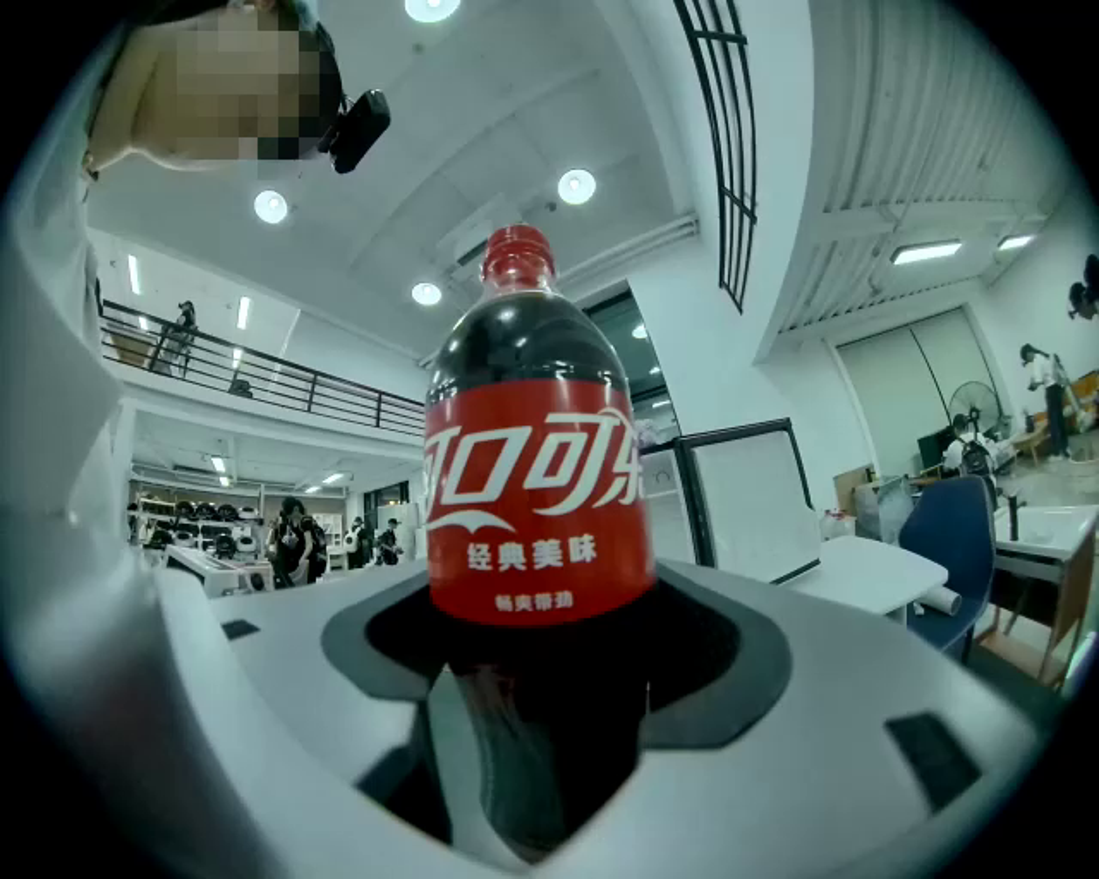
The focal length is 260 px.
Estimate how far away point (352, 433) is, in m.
3.769
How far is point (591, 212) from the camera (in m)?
3.381
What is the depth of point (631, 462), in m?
0.081
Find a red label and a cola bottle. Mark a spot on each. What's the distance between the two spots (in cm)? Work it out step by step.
Red label: at (536, 509), depth ≈ 6.5 cm
Cola bottle: at (540, 550), depth ≈ 6.3 cm
Gap across the image ≈ 1.0 cm
Depth gap = 6.5 - 6.3 = 0.2 cm
Straight-line distance = √(gap across the image² + depth gap²) = √(1.0² + 0.2²) = 1.0 cm
